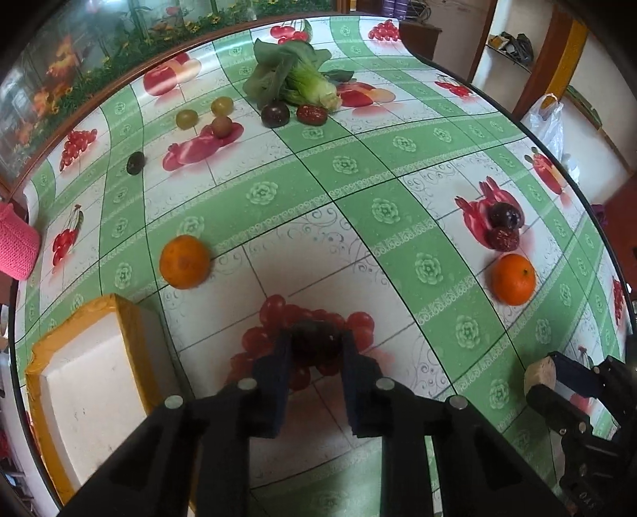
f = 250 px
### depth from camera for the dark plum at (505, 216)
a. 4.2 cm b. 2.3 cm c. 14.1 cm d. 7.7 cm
c

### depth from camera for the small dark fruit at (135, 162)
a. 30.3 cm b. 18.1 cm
b

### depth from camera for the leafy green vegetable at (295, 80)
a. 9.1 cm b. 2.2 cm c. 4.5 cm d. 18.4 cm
d

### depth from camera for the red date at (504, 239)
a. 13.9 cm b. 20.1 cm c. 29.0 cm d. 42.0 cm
a

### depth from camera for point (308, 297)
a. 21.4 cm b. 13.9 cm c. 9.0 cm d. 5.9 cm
b

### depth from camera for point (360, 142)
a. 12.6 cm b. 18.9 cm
b

